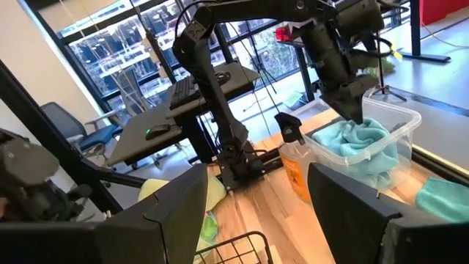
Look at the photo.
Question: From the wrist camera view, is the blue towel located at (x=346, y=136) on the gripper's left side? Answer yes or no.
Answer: No

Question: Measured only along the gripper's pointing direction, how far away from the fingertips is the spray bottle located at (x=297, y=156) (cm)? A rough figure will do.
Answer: 34 centimetres or so.

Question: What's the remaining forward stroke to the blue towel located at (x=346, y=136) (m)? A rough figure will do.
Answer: About 0.37 metres, forward only.

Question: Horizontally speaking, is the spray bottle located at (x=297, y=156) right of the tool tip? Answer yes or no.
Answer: Yes

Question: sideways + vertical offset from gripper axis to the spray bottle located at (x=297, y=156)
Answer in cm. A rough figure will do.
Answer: Shift 11 centimetres to the right and 16 centimetres down.

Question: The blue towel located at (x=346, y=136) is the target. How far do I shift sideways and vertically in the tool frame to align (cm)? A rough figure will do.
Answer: The in-plane displacement from the gripper axis to the blue towel located at (x=346, y=136) amounts to 22 centimetres to the right and 13 centimetres down.

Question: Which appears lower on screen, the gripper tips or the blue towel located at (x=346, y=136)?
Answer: The gripper tips are lower in the picture.

